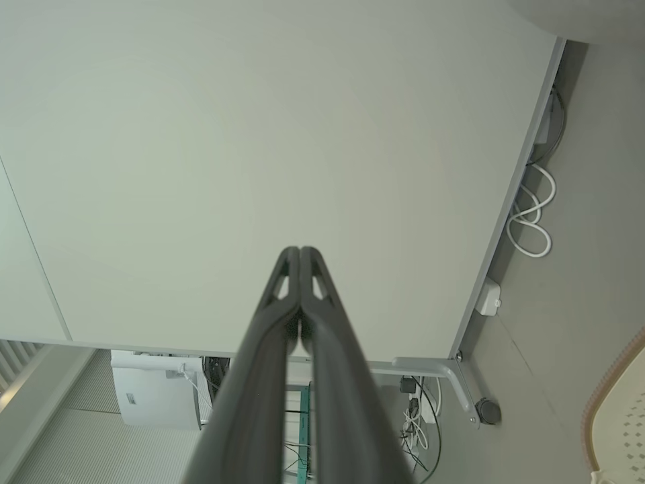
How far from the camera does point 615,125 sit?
0.565 meters

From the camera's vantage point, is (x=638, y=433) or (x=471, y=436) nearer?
(x=638, y=433)

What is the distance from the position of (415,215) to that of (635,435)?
50.8cm

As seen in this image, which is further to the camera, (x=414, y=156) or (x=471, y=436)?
(x=471, y=436)

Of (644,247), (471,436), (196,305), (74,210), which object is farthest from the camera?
(471,436)

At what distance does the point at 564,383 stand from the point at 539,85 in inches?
23.17

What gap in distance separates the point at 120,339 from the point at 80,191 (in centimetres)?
48.0

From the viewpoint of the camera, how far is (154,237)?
0.781 metres

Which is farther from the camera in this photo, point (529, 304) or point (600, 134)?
point (529, 304)

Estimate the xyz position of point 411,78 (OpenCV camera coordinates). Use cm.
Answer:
(16.8, -31.0, 62.8)

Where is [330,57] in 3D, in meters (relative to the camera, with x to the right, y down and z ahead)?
(0.013, -0.343, 0.605)

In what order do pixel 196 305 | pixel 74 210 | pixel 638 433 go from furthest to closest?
1. pixel 196 305
2. pixel 74 210
3. pixel 638 433

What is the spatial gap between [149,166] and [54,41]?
0.278 metres

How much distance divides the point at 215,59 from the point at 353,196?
0.389 meters

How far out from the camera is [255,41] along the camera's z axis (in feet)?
1.926

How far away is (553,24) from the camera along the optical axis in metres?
0.318

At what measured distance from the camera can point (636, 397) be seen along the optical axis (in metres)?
0.396

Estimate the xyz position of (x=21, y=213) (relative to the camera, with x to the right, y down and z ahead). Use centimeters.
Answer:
(-72.6, -6.9, 73.0)

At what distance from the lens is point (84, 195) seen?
715mm

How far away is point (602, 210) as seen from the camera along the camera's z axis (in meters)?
0.592

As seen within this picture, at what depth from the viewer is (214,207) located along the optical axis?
0.747m

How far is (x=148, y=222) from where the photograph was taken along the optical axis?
0.759m

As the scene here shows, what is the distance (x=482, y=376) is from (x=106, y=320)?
110.6cm
